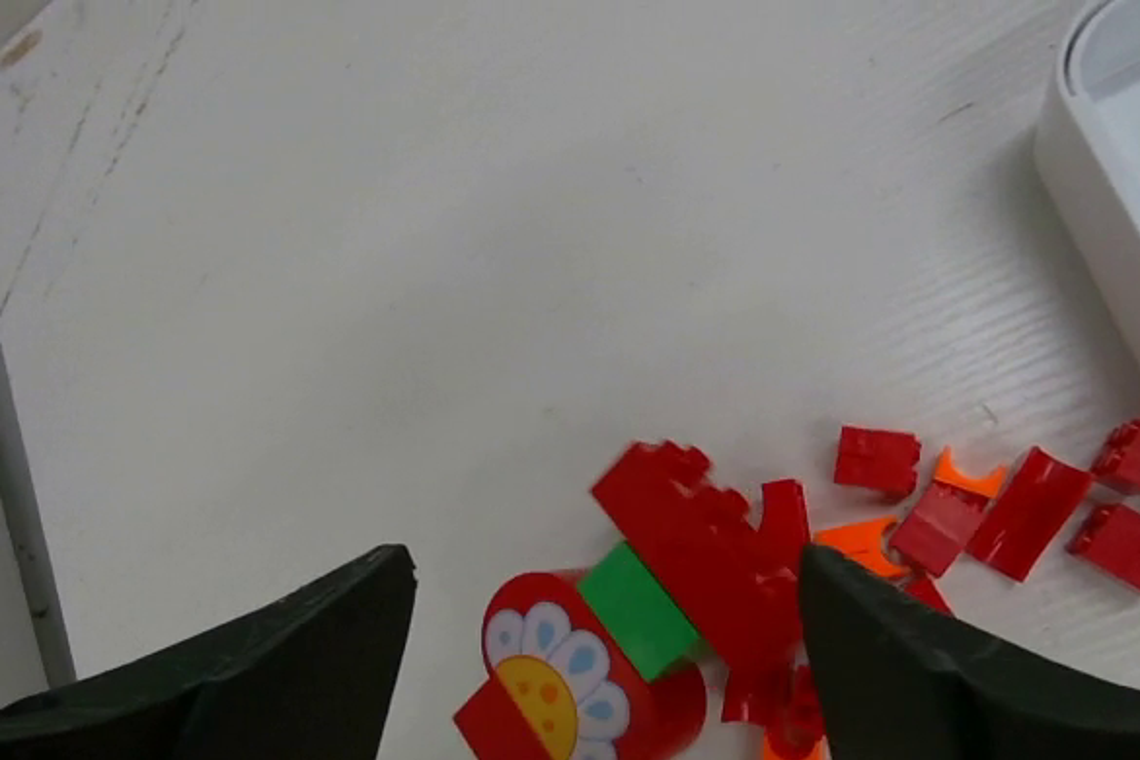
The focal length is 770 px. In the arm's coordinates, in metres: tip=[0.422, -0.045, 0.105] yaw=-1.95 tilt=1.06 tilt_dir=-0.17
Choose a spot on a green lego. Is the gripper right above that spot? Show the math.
Green lego: at (626, 595)
Where the gripper would land: (669, 565)
Gap right in the image: about -0.011 m
Gap up in the image: about -0.008 m
Image right, in the arm's axes = (cos(yaw), sin(yaw)) = (cos(-1.95), sin(-1.95)) = (-0.370, -0.929)
Image up, in the arm's axes = (-sin(yaw), cos(yaw)) = (0.929, -0.370)
Move = gap right * image right + gap up * image up = -0.011 * (-0.370, -0.929) + (-0.008) * (0.929, -0.370) = (-0.003, 0.013) m
New position = tip + move = (0.422, -0.045) + (-0.003, 0.013) = (0.419, -0.032) m
Length of the move = sqrt((-0.003)^2 + 0.013^2) = 0.013 m
Lined up (within 0.02 m)? 0.013 < 0.02, so yes
